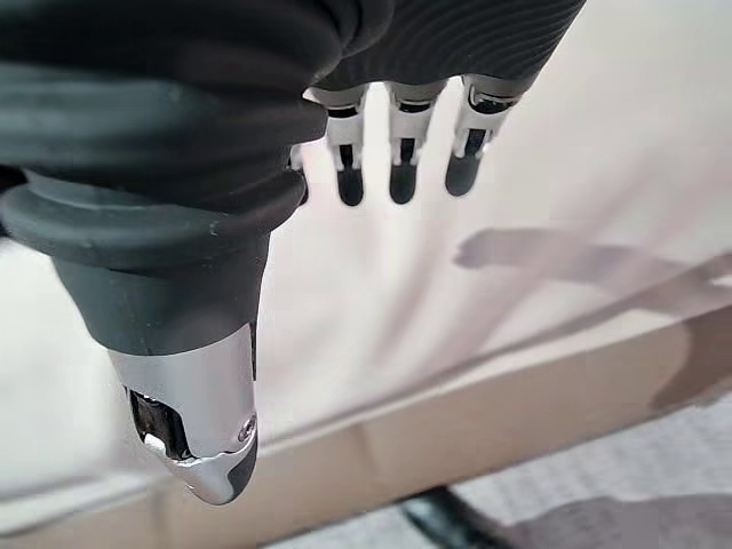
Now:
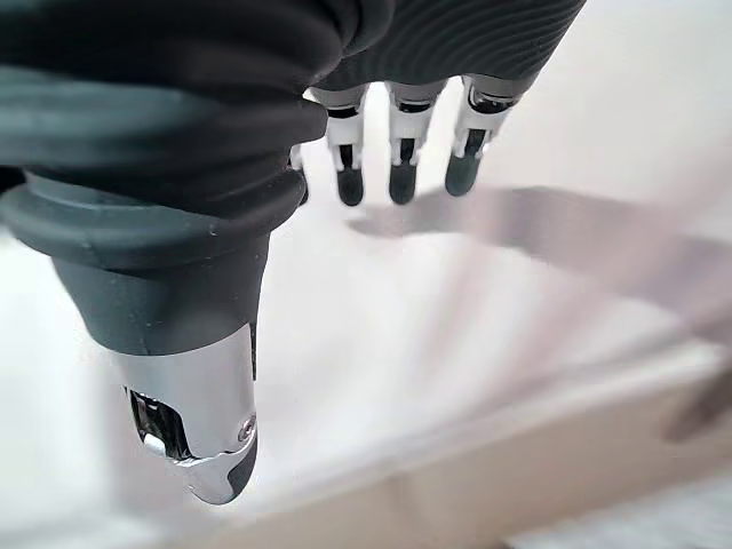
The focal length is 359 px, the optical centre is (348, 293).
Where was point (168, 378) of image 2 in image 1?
on the gripper
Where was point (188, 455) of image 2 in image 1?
on the gripper
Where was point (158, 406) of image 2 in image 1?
on the gripper
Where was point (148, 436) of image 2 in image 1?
on the gripper
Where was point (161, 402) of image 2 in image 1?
on the gripper
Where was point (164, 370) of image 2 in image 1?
on the gripper
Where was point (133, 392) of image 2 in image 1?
on the gripper
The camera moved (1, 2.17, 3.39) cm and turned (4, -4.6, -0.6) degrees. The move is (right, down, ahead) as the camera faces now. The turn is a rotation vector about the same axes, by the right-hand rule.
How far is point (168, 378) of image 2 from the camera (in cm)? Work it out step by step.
In image 1: it moves with the camera, so can't triangulate
Depth ~ 6.6 cm
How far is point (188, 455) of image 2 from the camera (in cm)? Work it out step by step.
In image 1: it moves with the camera, so can't triangulate
Depth ~ 7.9 cm
